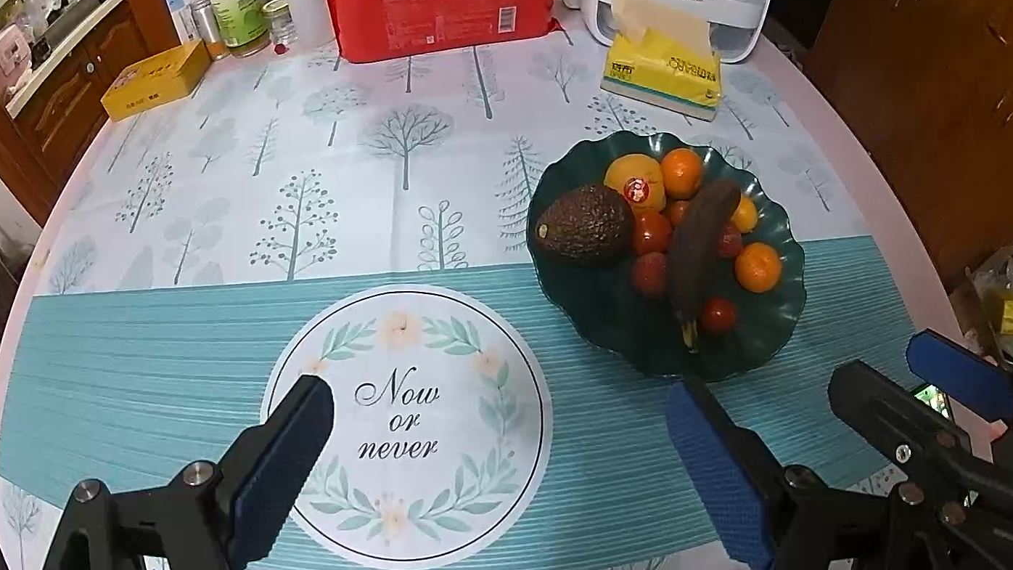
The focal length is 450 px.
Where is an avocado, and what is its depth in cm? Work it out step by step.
Pixel: (585, 224)
Opposite edges: (536, 222), (633, 226)
Apparent size = √((633 - 536)² + (226 - 222)²) = 97 px
Real size ≈ 6.8 cm
Depth = focal length × real size / apparent size = 450 × 6.8 / 97 = 31.5 cm
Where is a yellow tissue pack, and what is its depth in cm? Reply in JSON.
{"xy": [664, 73], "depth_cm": 42.5}
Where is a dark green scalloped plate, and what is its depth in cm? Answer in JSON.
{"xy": [783, 303], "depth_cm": 29.8}
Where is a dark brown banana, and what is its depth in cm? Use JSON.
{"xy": [697, 250], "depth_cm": 27.8}
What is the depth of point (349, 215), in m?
0.372
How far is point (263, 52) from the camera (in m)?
0.558
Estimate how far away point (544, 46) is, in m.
0.532
